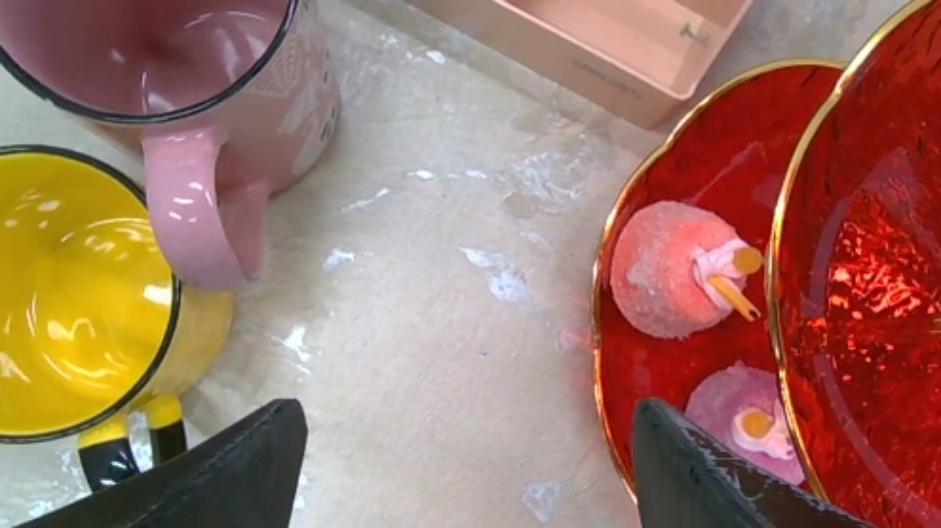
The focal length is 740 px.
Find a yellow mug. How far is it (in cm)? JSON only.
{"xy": [44, 321], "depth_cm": 28.5}
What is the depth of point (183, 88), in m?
0.301
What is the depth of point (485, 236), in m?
0.322
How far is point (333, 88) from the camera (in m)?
0.285
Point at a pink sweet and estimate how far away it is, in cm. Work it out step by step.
Pixel: (660, 299)
Edge pixels: (667, 337), (677, 201)
Apparent size = sqrt((677 - 667)^2 + (337 - 201)^2) = 136 px
True size: about 5.6 cm
Depth = focal length * true size / apparent size = 740 * 5.6 / 136 = 30.5 cm
